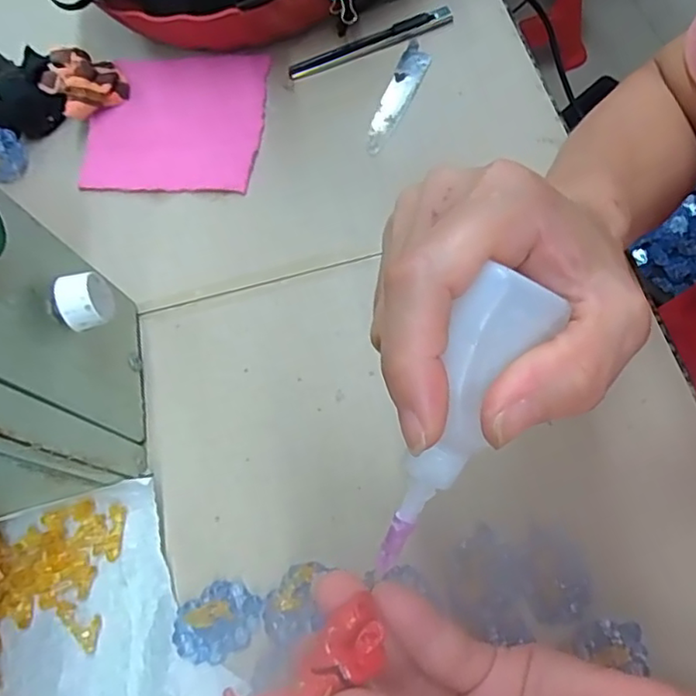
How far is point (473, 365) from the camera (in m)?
0.158
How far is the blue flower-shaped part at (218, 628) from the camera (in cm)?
27.0
